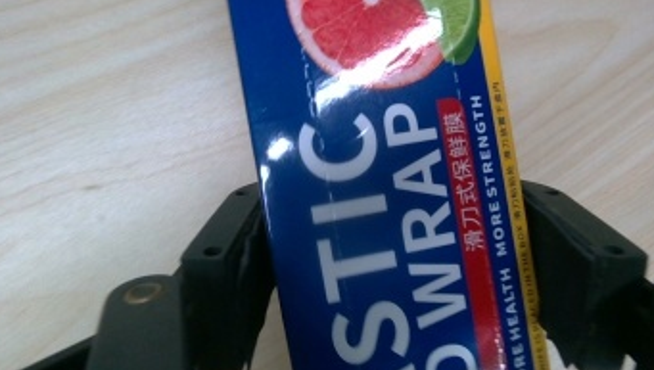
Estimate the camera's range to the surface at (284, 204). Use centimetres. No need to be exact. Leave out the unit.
8
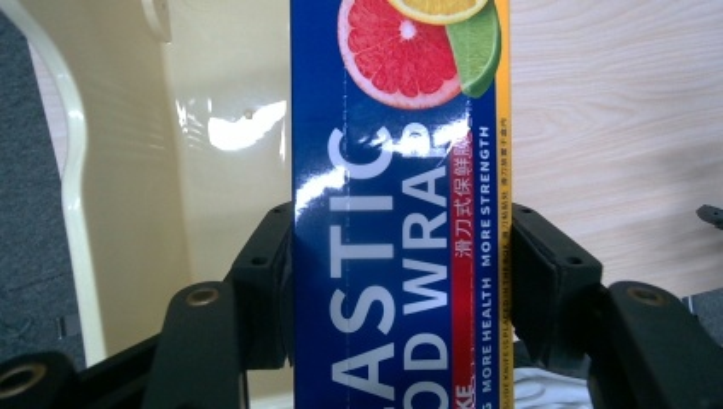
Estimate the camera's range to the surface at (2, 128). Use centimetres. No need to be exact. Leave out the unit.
95
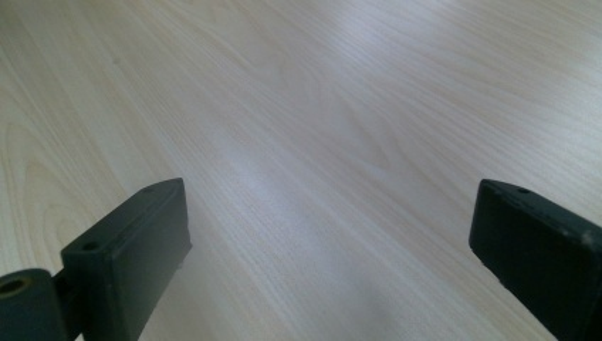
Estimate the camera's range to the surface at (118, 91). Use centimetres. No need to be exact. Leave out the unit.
22
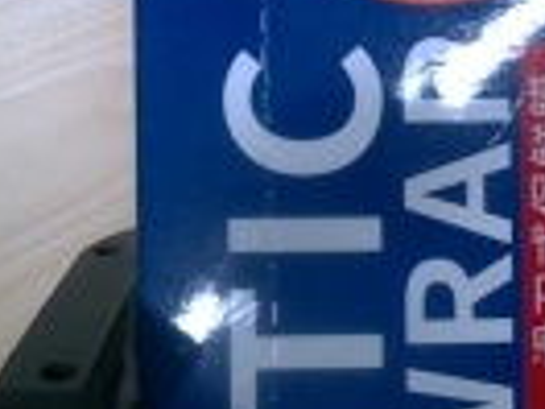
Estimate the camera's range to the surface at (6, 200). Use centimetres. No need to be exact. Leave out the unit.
28
